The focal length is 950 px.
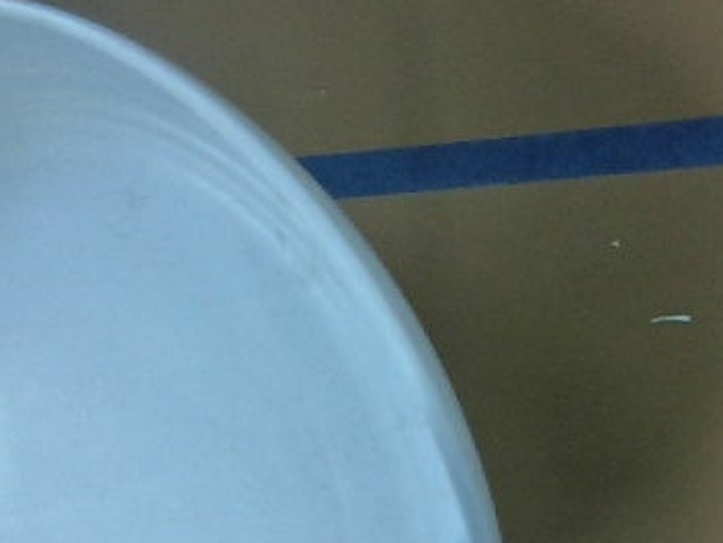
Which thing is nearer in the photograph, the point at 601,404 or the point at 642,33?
the point at 642,33

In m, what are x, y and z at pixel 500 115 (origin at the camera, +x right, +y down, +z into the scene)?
(0.029, -0.033, 0.198)

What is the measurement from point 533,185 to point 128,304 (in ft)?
0.28

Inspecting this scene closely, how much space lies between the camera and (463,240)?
8.15 inches

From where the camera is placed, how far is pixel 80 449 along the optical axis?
0.642ft

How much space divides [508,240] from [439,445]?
0.237 ft

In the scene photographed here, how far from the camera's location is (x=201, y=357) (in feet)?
0.57

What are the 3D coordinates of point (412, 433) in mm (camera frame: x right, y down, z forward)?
(8, 26, 152)

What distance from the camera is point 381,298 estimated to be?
0.469 feet

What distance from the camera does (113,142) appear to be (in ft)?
0.55

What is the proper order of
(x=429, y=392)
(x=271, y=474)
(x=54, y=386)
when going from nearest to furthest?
(x=429, y=392), (x=271, y=474), (x=54, y=386)

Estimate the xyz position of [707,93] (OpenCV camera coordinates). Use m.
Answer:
(0.070, -0.036, 0.189)

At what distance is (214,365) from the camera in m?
0.17

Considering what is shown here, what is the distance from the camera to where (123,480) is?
0.629 feet

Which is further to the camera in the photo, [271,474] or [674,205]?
[674,205]

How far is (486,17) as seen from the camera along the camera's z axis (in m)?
0.19

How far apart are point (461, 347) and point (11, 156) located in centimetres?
10.1

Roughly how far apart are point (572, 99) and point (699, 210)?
1.39 inches

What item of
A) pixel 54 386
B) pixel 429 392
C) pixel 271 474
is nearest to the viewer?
pixel 429 392

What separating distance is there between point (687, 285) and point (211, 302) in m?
0.10

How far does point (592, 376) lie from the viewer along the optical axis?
209mm

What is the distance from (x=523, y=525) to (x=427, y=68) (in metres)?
0.11
